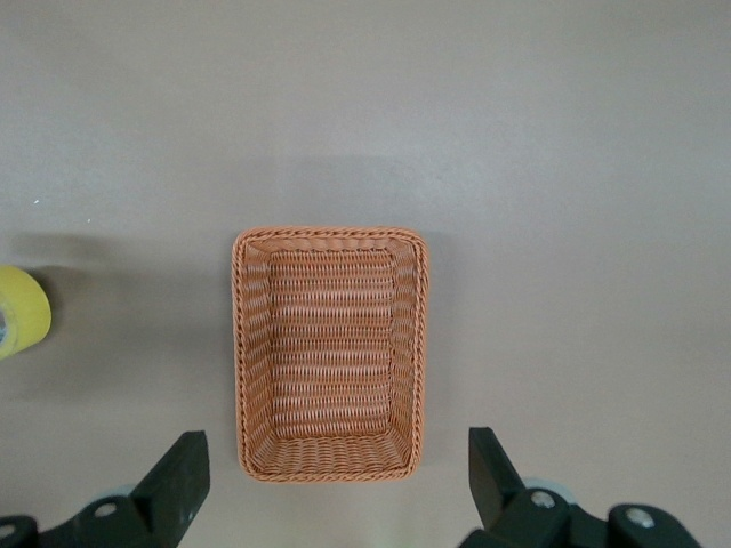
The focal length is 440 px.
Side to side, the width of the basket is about 0.241 m.
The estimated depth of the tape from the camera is 0.543 m.
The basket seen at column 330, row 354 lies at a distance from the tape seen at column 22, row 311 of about 0.391 m.
